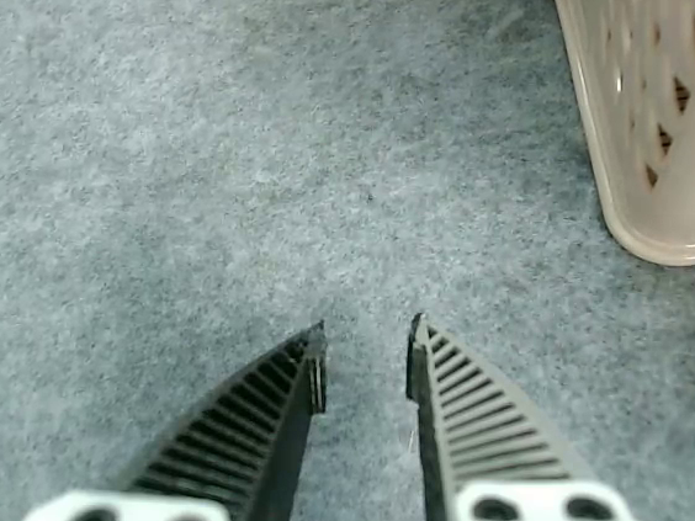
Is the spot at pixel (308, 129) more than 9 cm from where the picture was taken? yes
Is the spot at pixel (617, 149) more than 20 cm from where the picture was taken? no
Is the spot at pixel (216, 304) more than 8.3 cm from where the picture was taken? yes
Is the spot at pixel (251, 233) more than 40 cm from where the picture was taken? no
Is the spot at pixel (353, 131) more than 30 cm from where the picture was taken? no
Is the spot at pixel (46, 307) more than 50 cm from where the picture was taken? no
